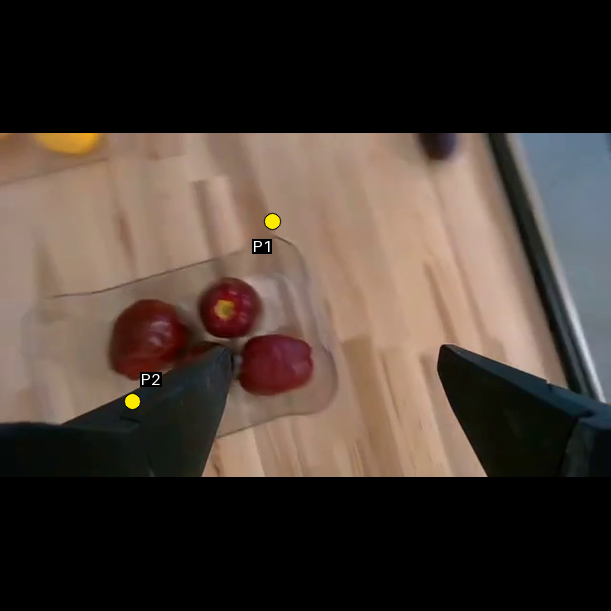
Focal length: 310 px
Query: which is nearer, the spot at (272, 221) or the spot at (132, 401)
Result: The spot at (132, 401).
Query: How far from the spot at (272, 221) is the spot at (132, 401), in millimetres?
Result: ~359mm.
